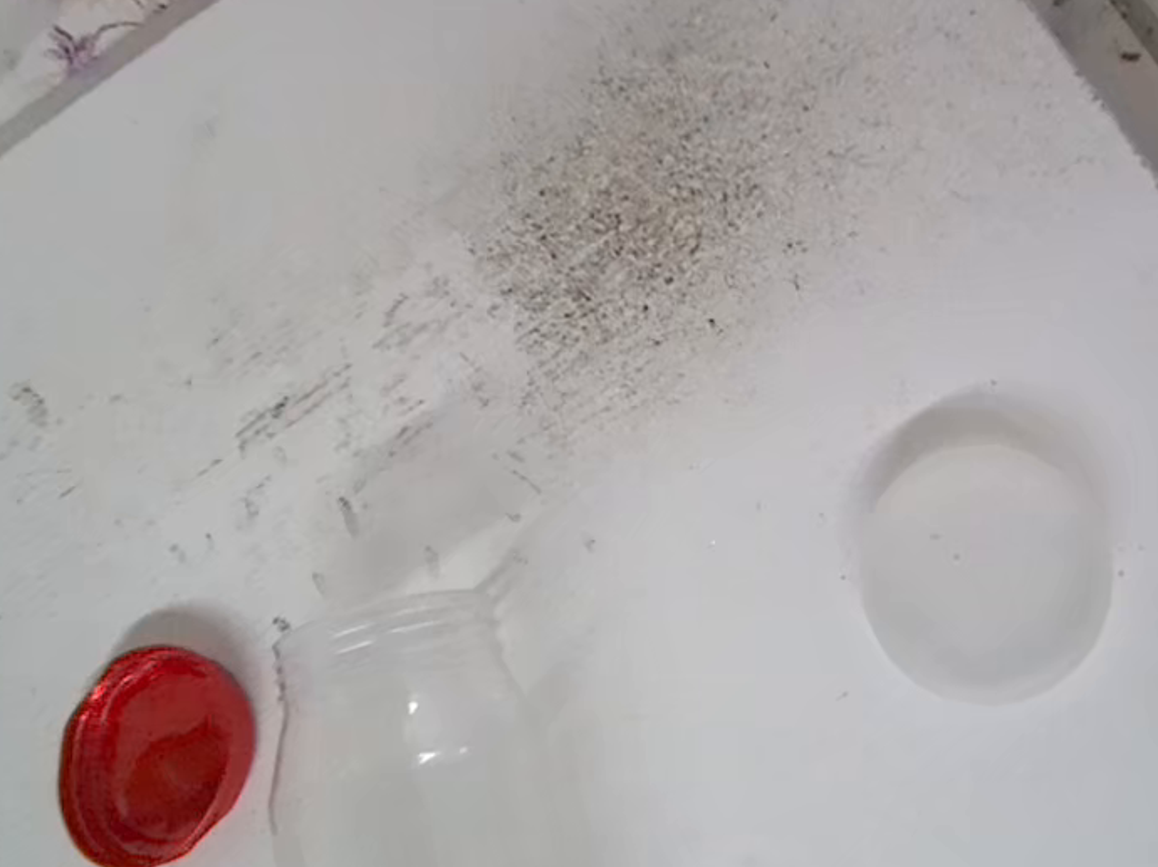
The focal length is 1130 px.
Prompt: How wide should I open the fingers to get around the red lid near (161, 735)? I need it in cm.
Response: 6

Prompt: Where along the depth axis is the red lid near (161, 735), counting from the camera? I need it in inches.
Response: 14

